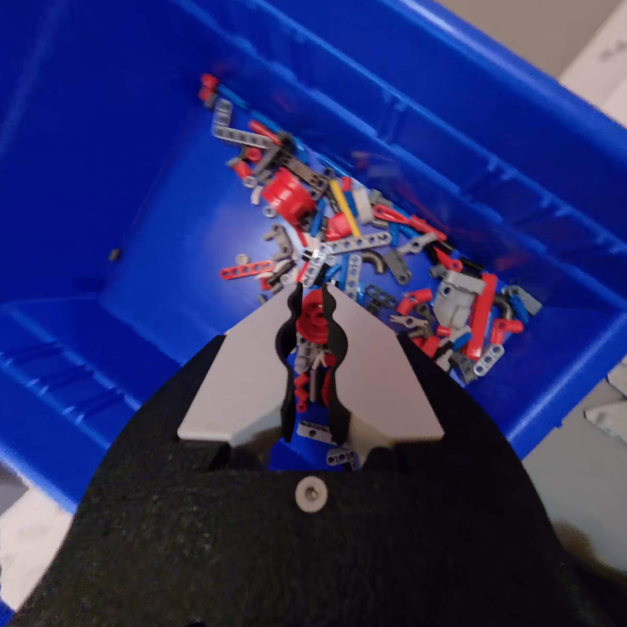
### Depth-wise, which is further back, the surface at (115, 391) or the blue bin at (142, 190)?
The blue bin at (142, 190) is deeper.

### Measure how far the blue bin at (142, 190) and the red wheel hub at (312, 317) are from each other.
Straight line: 0.152 metres.

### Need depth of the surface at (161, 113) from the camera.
0.166 metres.

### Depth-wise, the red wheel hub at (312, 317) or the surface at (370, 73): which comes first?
Going with the surface at (370, 73).

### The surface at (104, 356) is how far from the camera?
Close to 0.169 metres.

